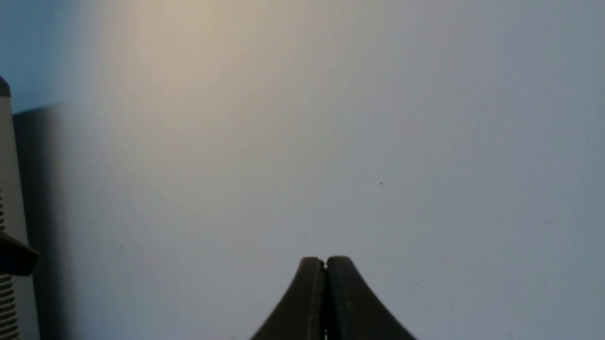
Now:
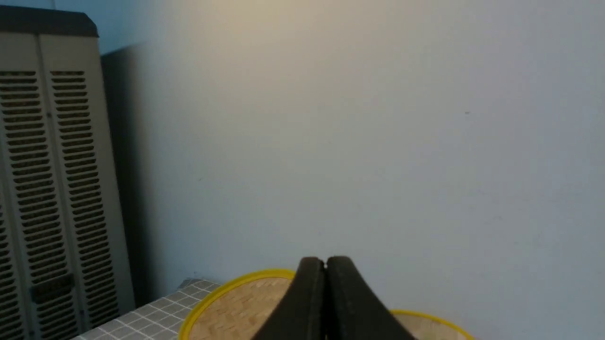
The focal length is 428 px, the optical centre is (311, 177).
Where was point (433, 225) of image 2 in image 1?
hidden
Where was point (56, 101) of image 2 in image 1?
out of view
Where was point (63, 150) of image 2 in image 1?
out of view
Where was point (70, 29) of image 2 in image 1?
out of view
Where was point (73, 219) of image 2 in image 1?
out of view
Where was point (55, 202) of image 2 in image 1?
out of view
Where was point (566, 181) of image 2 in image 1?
[467, 260]
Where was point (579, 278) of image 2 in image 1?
out of view
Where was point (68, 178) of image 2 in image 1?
out of view
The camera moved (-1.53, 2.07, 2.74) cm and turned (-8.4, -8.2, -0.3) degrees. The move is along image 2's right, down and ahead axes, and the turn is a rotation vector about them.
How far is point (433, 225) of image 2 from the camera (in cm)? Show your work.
Match in image 1: hidden, so can't triangulate
Depth by eye ≈ 54.2 cm
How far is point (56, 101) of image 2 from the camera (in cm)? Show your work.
Match in image 1: out of view, so can't triangulate
Depth by eye ≈ 80.7 cm
